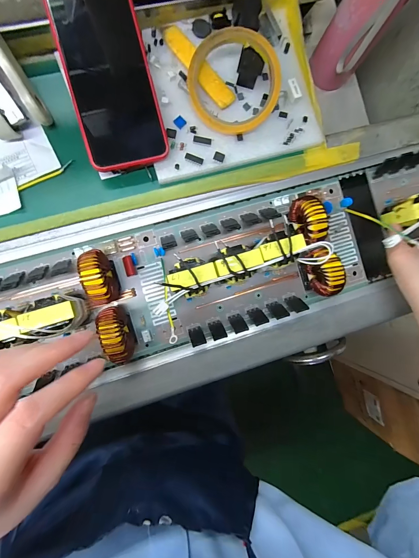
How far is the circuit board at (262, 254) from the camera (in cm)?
29.2
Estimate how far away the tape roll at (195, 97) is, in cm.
28.5
